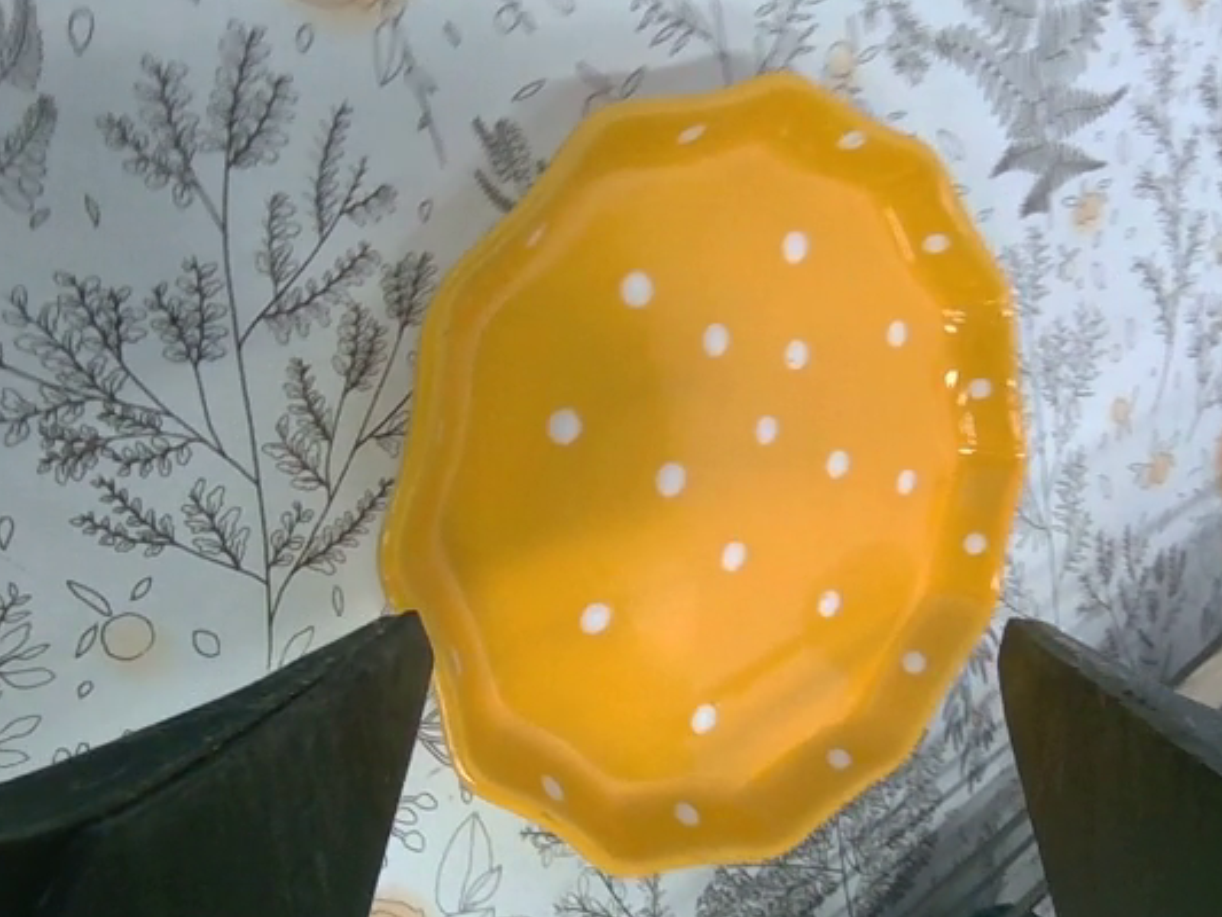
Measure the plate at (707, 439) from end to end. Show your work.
Real size ≈ 19.2 cm
Endpoints: (632, 877), (787, 73)
Size in pixels = √((787 - 632)² + (877 - 73)²) = 819 px
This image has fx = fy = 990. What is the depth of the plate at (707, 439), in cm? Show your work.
Depth = focal length · real size / size in pixels = 990 · 19.2 / 819 = 23.2 cm
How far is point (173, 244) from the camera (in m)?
0.179
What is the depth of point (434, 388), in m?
0.192
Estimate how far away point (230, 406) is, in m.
0.189
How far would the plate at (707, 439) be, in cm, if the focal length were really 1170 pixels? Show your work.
Depth = focal length · real size / size in pixels = 1170 · 19.2 / 819 = 27.4 cm
